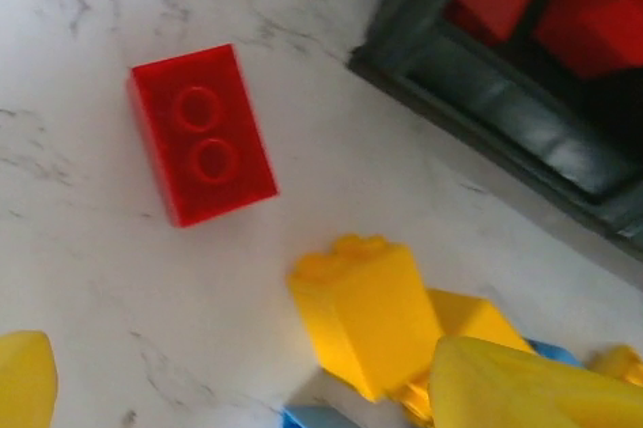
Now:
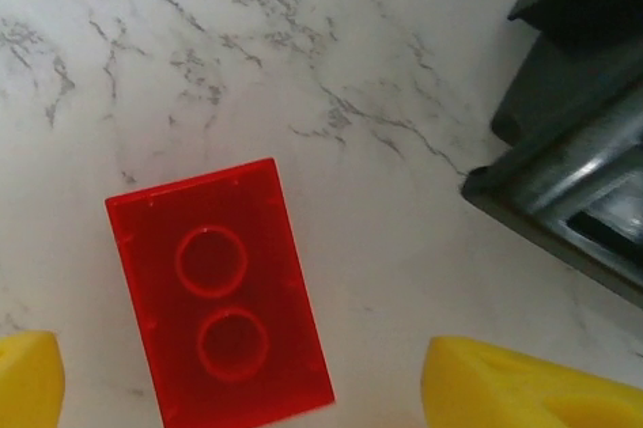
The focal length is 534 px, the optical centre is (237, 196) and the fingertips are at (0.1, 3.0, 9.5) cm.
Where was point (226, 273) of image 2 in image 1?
[207, 116]
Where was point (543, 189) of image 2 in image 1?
[389, 55]
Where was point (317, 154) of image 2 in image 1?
[254, 55]
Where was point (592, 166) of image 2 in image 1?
[412, 38]
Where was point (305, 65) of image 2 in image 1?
out of view
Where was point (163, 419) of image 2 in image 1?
[175, 205]
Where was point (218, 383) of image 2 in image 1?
[206, 185]
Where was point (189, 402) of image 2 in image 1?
[189, 195]
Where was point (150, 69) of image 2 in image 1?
out of view
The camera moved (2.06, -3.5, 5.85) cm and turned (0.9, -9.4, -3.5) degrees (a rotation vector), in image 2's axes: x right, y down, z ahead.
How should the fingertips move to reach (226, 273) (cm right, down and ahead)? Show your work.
In image 1: (207, 116)
Lens distortion: small
Corrected for the turn = (207, 116) rotated by (-0.9, 9.4, 3.5) degrees = (299, 125)
Parallax in y = 125 - 273 = -148 px
Pixels from centre = 125 - 196 = -71 px
Depth = (focal length · move down - pixels from centre · move ahead) / parallax = (534 · (-3.5) - (-71) · 5.85) / (-148) = (-1869 - (-415.35)) / (-148) = -1453.65 / (-148) = 9.8 cm
Right of the camera = (x - centre x) · depth / focal length = (226 - 237) · 9.8 / 534 = -0.2 cm
Down from the camera = (y - centre y) · depth / focal length = (273 - 196) · 9.8 / 534 = 1.4 cm
Offset = (right, down, depth) - fingertips = (-0.2, 1.4, 9.8) - (0.1, 3.0, 9.5) = (-0.3, -1.6, 0.3) cm
Is that point where the fingertips would close? maybe
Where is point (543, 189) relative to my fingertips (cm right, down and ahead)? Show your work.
In image 1: (389, 55)
Lens distortion: small
Corrected for the turn = (389, 55) rotated by (-0.9, 9.4, 3.5) degrees = (497, 68)
Parallax in y = 68 - 189 = -121 px
Pixels from centre = 68 - 196 = -128 px
Depth = (focal length · move down - pixels from centre · move ahead) / parallax = (534 · (-3.5) - (-128) · 5.85) / (-121) = (-1869 - (-748.8)) / (-121) = -1120.2 / (-121) = 9.3 cm
Right of the camera = (x - centre x) · depth / focal length = (543 - 237) · 9.3 / 534 = 5.3 cm
Down from the camera = (y - centre y) · depth / focal length = (189 - 196) · 9.3 / 534 = -0.1 cm
Offset = (right, down, depth) - fingertips = (5.3, -0.1, 9.3) - (0.1, 3.0, 9.5) = (5.2, -3.1, -0.2) cm
Is that point where the fingertips would close? no
